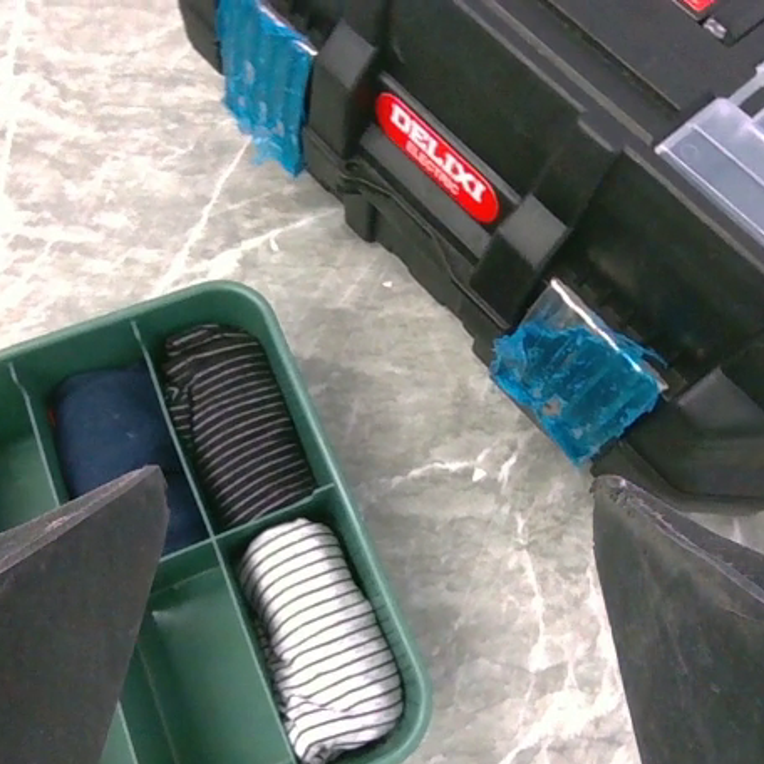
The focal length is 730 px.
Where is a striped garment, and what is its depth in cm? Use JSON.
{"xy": [337, 679], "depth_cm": 31.5}
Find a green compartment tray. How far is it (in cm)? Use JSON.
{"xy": [198, 746], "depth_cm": 35.9}
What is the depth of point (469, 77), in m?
0.29
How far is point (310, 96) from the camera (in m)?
0.36
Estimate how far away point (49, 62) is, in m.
0.50
